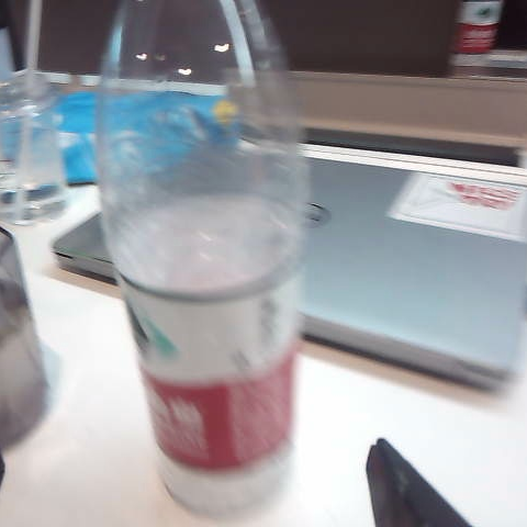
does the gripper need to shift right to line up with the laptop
Yes.

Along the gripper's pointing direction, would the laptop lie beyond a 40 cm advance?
No.

